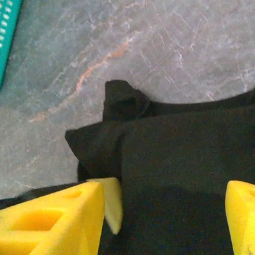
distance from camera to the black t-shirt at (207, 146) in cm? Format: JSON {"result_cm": 16.1}
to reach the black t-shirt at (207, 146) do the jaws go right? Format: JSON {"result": true}
